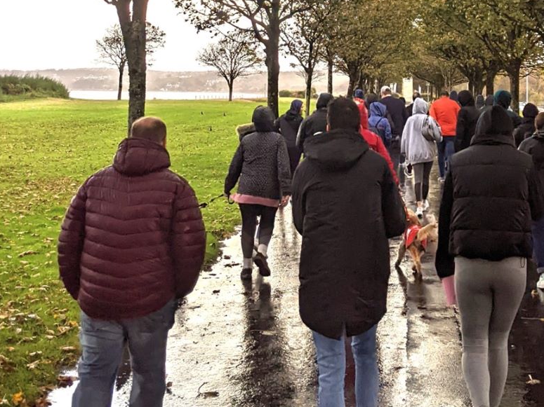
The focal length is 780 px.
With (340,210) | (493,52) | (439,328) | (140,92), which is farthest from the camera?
(493,52)

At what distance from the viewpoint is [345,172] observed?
402cm

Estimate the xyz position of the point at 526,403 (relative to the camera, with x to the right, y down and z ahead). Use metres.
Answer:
(1.64, 1.29, 4.92)

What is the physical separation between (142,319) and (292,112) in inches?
337

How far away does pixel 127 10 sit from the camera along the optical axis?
10.8 meters

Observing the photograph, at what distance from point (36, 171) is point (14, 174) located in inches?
24.8

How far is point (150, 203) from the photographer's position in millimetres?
3944

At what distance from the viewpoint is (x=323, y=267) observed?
4001 mm

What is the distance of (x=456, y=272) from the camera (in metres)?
4.49

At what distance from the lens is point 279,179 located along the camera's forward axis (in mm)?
8222

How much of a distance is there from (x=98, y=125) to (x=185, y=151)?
46.4ft

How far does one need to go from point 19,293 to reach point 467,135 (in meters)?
6.88

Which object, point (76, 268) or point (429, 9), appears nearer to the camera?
point (76, 268)

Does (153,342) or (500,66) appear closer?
(153,342)

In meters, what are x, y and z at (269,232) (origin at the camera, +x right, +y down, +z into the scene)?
(-0.02, 0.34, 8.98)

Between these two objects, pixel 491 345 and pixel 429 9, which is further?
pixel 429 9

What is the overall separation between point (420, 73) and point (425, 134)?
5850cm

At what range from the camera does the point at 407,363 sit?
5794 mm

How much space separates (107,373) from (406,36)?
35054 mm

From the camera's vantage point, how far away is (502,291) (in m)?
4.36

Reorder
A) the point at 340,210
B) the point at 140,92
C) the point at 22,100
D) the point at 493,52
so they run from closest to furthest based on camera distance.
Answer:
the point at 340,210
the point at 140,92
the point at 493,52
the point at 22,100

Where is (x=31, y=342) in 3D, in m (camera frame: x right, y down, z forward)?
(-2.00, 1.16, 6.73)

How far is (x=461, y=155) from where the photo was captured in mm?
4483
